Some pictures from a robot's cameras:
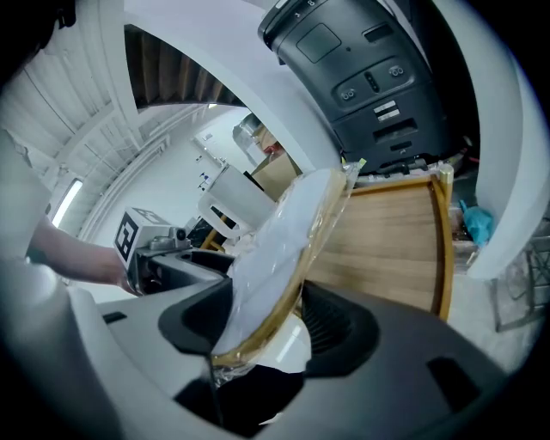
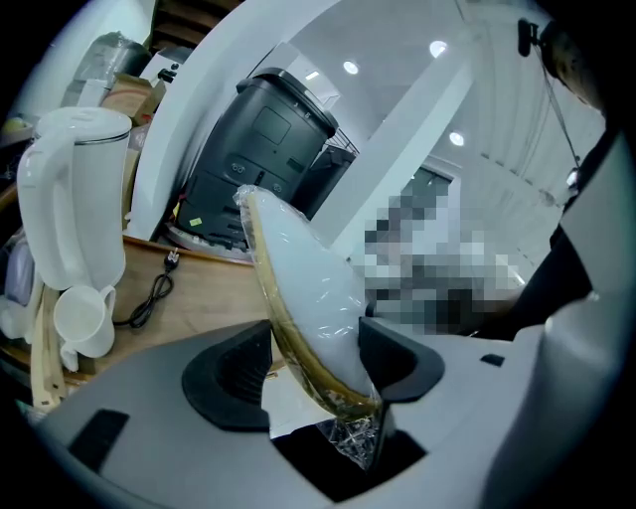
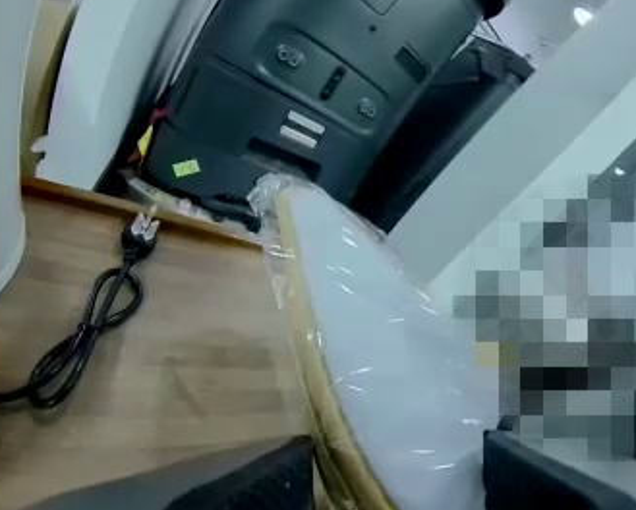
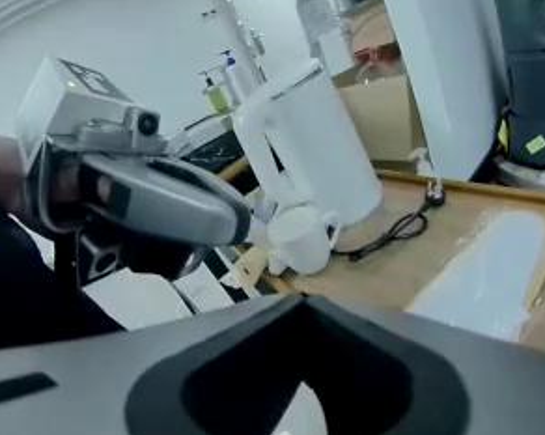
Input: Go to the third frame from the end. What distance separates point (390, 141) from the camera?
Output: I'd say 0.61 m.
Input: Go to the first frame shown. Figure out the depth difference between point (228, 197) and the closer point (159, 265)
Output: Roughly 0.24 m farther from the camera.
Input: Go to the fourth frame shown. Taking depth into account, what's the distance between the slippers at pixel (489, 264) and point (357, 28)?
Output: Best guess: 1.33 m.
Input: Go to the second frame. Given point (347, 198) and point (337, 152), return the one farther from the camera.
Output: I'd go with point (337, 152).
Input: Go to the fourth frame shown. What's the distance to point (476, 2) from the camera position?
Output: That's 0.60 m.
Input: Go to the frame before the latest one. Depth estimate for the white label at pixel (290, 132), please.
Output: The depth is 0.71 m.
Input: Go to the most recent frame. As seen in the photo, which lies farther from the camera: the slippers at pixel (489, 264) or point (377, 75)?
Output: Point (377, 75), by depth.
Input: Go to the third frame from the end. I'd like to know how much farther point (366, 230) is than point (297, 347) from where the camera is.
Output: Approximately 0.72 m.
